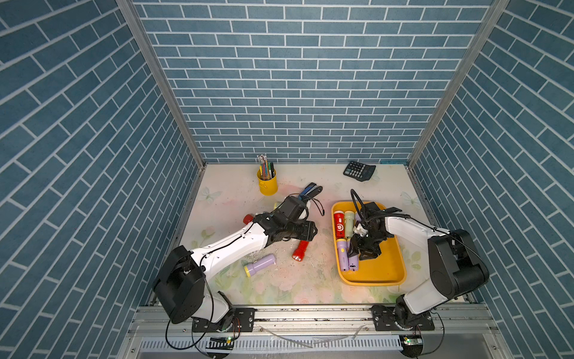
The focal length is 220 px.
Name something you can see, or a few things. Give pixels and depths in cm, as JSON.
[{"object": "red flashlight with white logo", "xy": [339, 216], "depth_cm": 98.6}, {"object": "pens in cup", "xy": [267, 171], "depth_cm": 105.4}, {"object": "black desk calculator", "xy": [360, 172], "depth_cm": 117.5}, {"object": "yellow pen holder cup", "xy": [269, 188], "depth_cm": 105.3}]
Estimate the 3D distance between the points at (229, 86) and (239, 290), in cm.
82.6
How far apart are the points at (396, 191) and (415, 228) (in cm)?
60.3
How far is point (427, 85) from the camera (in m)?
0.94
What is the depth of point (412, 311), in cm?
63.6
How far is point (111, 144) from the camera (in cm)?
67.0
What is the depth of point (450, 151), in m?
0.96
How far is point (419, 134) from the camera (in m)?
1.14
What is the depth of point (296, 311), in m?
0.78
